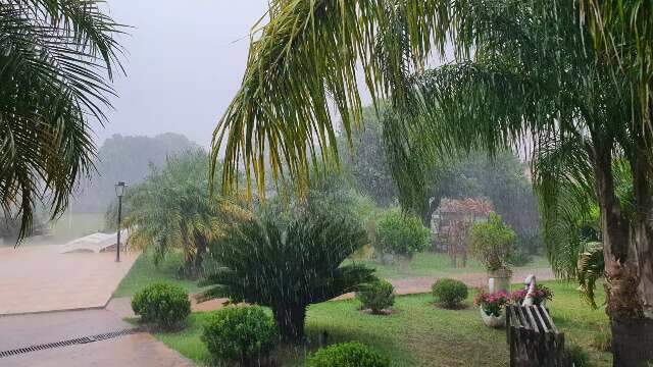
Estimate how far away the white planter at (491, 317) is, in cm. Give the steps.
Opposite edges: (479, 313), (505, 318)
Actual span ≈ 36.3 cm
Span in pixels = √((505 − 479)² + (318 − 313)²) = 26 px
Focal length ≈ 550 px
Distance = focal length × actual span / span in pixels = 550 × 36.3 / 26 = 767.9 cm
